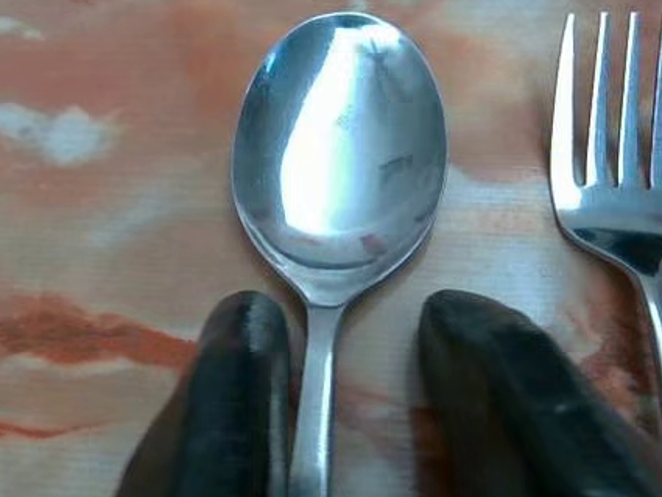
Point (396, 220) appears at a camera distance of 10.8 centimeters.
For point (306, 455) versus the fork seen at (622, 184), the deeper object is the fork seen at (622, 184).
The range from the camera to the spoon seen at (335, 169) is 11.0 centimeters.
Point (499, 337) is at a depth of 8.9 centimeters.
The image puts point (10, 343) at a depth of 10.3 centimeters.
